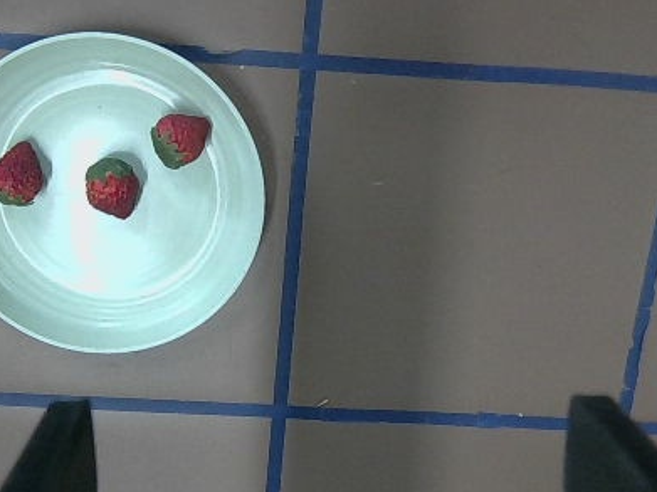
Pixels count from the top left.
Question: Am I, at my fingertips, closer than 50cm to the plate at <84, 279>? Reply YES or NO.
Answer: YES

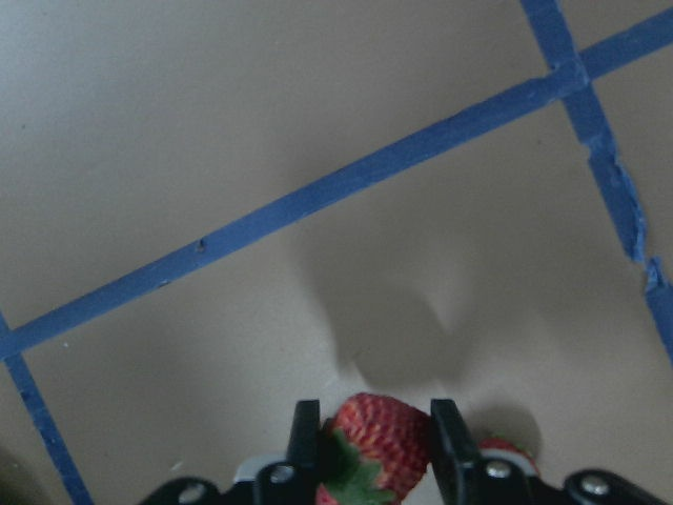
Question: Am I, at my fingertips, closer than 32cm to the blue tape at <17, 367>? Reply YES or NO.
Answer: YES

